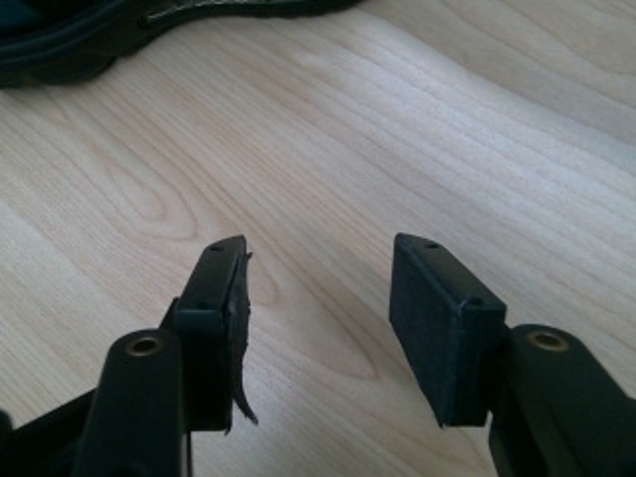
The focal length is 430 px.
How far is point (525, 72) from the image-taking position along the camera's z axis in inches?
5.75

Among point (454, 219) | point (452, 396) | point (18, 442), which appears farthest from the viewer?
point (454, 219)

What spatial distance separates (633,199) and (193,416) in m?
0.141

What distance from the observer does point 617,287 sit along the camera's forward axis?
136mm

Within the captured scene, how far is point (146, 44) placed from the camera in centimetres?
15.7

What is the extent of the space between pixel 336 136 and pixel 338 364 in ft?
0.249

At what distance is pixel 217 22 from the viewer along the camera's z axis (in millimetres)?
157

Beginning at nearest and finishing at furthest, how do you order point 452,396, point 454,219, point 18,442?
point 18,442
point 452,396
point 454,219

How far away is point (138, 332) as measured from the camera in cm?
6.9

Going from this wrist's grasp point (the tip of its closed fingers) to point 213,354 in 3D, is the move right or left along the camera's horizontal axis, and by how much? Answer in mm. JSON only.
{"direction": "left", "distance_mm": 17}

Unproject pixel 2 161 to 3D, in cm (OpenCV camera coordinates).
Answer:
(-12.1, -2.9, 15.6)

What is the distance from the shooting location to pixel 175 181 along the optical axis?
150 mm

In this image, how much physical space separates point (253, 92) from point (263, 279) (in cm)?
6.6

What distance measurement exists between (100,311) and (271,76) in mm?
103

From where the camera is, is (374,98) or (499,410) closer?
(499,410)

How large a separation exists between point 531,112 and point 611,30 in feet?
0.119

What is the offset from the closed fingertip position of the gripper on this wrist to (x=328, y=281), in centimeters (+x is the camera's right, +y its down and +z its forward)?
(0.3, 0.8, 3.0)

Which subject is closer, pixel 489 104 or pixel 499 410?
pixel 499 410

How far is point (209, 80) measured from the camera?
15.4cm

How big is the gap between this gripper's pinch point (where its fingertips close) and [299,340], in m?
0.039

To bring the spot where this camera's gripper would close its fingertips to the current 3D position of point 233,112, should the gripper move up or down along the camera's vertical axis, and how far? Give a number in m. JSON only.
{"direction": "up", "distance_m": 0.051}

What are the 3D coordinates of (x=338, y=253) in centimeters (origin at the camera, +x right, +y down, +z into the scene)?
(0.7, 0.5, 14.3)

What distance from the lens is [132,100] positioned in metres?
0.155

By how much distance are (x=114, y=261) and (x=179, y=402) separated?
0.109 meters

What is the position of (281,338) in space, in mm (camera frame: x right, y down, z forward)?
(-12, 33, 141)

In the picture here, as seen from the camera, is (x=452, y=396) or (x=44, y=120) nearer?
(x=452, y=396)

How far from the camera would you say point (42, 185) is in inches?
6.06
